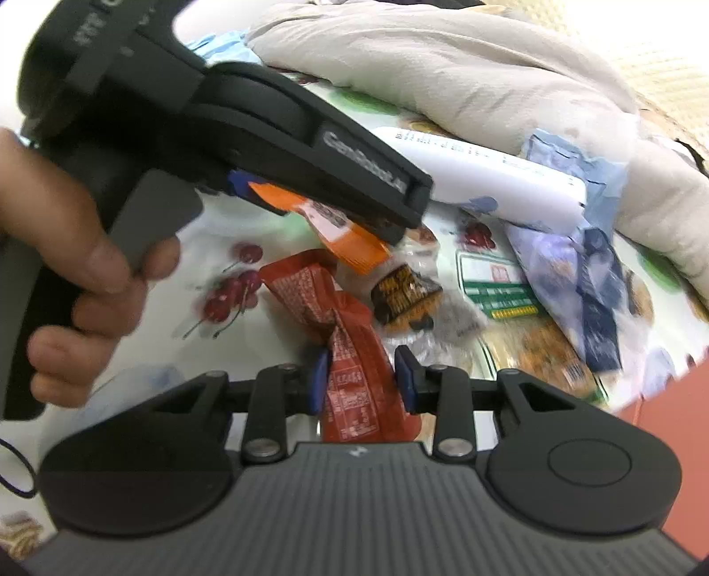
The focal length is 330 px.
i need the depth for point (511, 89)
Roughly 36.0 cm from the viewpoint.
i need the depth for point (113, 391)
Roughly 15.5 cm from the viewpoint.
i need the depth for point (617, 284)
Roughly 22.3 cm from the viewpoint.
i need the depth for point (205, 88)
Roughly 7.7 cm from the viewpoint.
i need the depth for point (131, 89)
Roughly 6.3 cm from the viewpoint.
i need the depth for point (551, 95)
Roughly 35.2 cm from the viewpoint.
